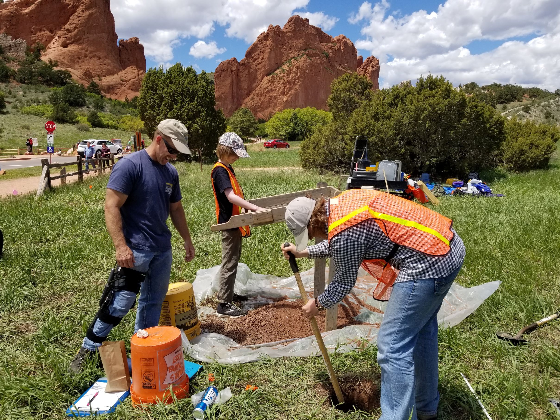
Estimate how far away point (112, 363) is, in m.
2.541
